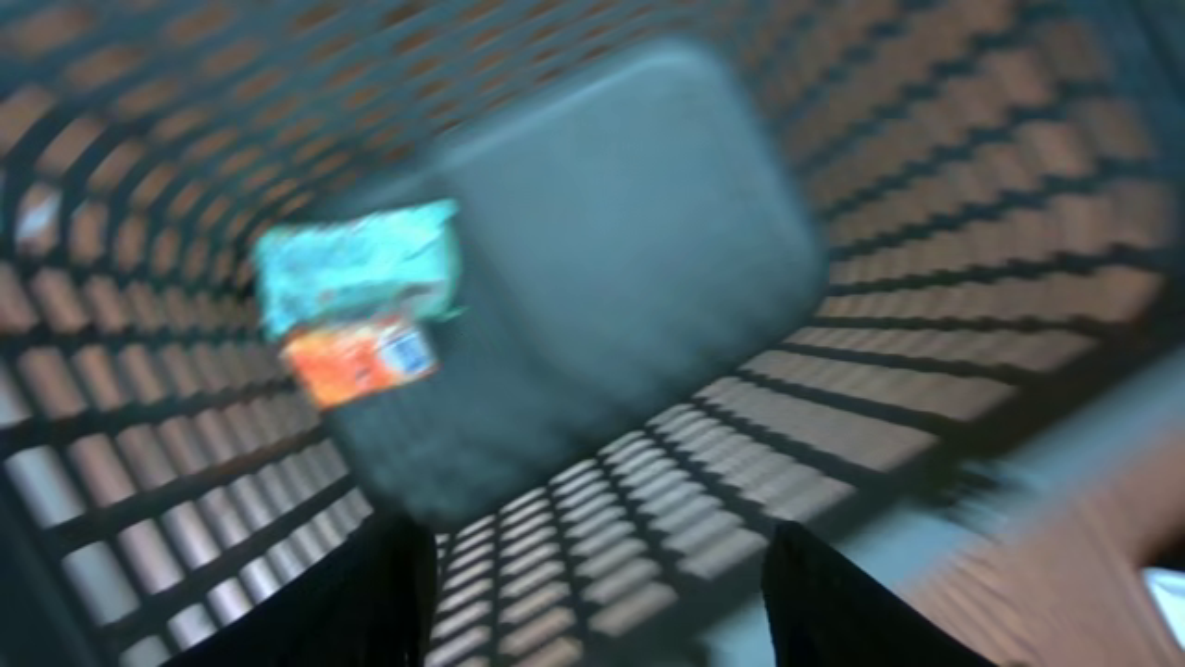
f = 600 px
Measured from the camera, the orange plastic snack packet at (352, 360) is 352 millimetres away.
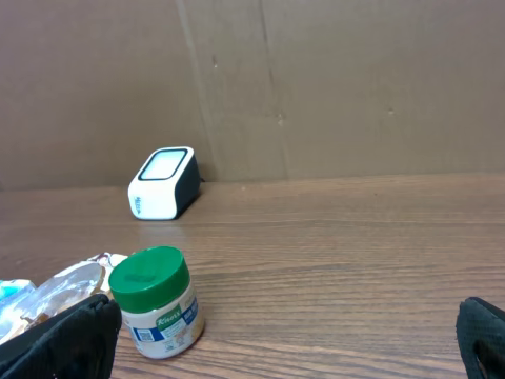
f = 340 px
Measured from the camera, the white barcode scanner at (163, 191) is 556 millimetres away.
